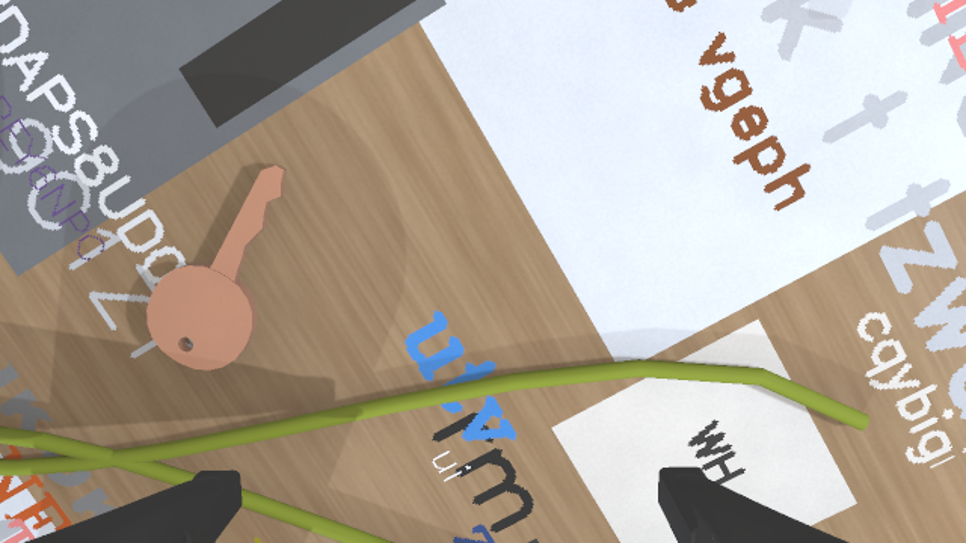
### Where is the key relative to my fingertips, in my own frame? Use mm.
Left 63 millimeters, up 32 millimeters, forward 43 millimeters.

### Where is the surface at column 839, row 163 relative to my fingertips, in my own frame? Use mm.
Right 93 millimeters, up 65 millimeters, forward 40 millimeters.

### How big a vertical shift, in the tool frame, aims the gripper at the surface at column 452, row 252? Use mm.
Up 42 millimeters.

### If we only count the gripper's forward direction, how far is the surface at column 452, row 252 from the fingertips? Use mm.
44 millimeters.

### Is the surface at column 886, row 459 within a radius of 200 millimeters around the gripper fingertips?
Yes.

